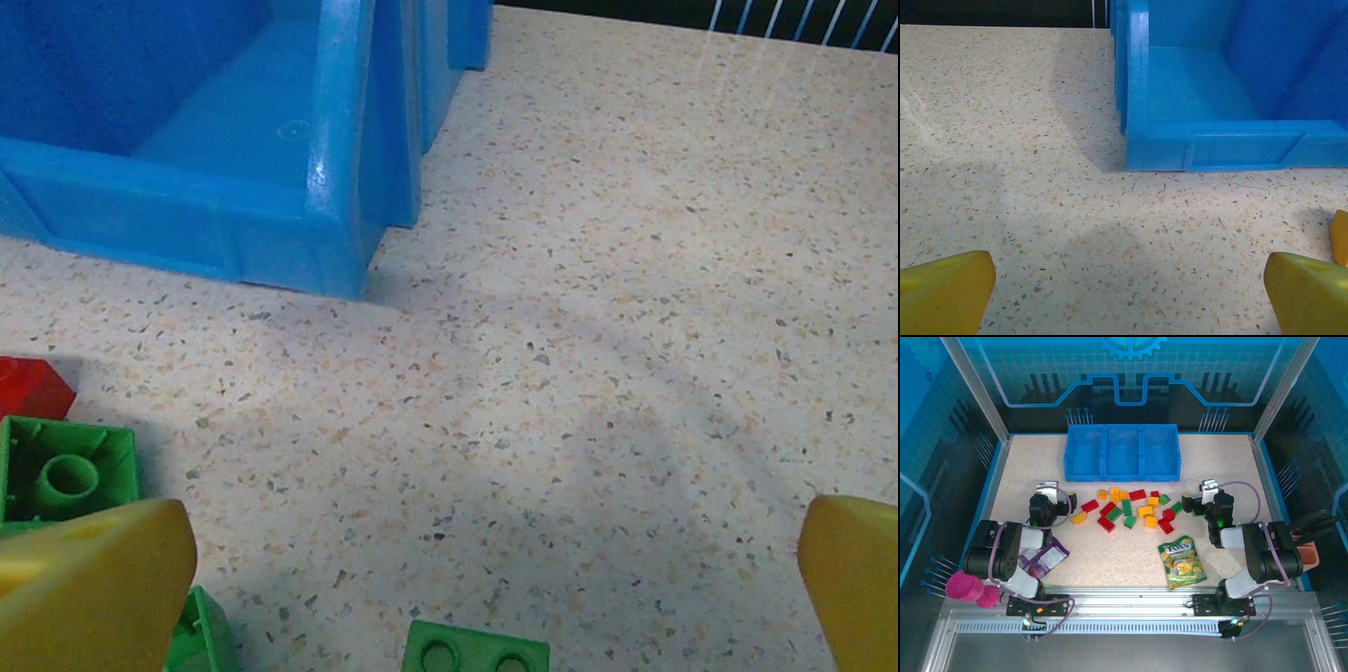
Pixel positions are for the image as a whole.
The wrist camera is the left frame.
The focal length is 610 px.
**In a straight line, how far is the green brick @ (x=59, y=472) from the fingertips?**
The distance from the fingertips to the green brick @ (x=59, y=472) is 5.1 in.

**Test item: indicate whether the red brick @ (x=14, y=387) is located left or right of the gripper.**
For alignment with the red brick @ (x=14, y=387), the direction of travel is left.

